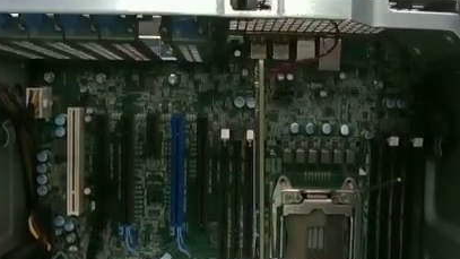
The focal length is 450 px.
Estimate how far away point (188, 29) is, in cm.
25.4
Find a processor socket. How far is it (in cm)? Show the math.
Location: (317, 221)
Endpoints: (279, 235), (359, 238)
Apparent span = sqrt((359 - 279)^2 + (238 - 235)^2) = 80 px
Real span: about 6.8 cm
Depth = focal length * real span / apparent span = 450 * 6.8 / 80 = 38.2 cm
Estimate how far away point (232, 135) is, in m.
0.368
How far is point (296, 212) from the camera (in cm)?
36.9
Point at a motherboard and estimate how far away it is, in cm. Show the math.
Location: (181, 170)
Endpoints: (50, 206), (405, 173)
Apparent span = sqrt((405 - 50)^2 + (206 - 173)^2) = 357 px
Real span: about 29.8 cm
Depth = focal length * real span / apparent span = 450 * 29.8 / 357 = 37.6 cm
